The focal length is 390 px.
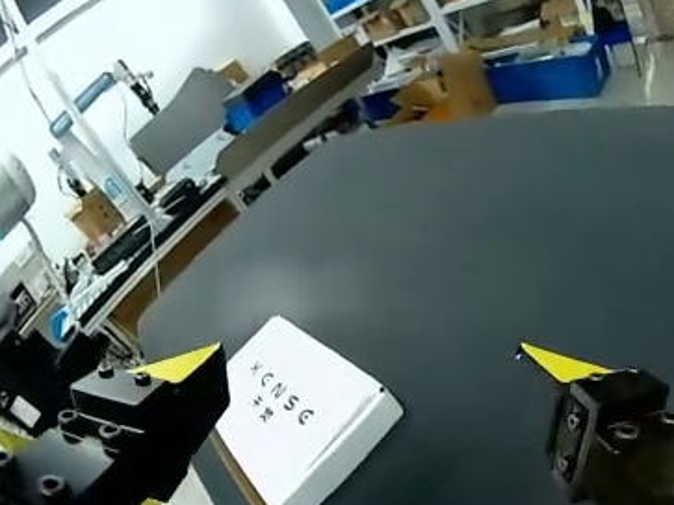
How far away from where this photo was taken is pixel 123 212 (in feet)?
5.481

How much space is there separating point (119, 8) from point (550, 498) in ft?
13.227

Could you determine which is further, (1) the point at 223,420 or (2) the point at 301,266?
(2) the point at 301,266

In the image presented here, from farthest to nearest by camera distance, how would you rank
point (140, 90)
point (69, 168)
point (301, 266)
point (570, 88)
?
point (69, 168), point (570, 88), point (140, 90), point (301, 266)

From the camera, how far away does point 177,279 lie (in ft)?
2.803

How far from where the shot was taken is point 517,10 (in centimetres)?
253.3

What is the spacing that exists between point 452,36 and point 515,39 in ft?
1.902

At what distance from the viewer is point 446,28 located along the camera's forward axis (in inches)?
103.45

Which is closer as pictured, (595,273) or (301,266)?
(595,273)

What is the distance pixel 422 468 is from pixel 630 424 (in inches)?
9.27

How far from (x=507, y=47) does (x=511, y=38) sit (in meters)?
0.110

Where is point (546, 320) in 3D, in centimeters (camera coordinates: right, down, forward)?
(17.3, 6.0, 29.0)

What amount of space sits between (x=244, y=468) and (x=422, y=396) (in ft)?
0.543

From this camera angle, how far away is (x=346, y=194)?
0.692 meters

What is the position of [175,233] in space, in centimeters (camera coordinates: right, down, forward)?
(-64.2, -6.7, 146.1)

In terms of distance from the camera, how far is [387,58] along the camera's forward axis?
3.452 m

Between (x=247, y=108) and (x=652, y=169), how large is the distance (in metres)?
2.285

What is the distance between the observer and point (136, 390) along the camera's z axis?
0.074 meters

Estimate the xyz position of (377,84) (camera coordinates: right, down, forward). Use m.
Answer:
(0.326, -1.402, 3.052)

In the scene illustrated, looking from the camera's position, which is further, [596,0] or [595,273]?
[596,0]

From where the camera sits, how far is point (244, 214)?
92.5cm

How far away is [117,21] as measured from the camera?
2681mm

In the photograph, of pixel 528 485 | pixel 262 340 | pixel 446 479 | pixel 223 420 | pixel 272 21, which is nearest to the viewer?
pixel 528 485
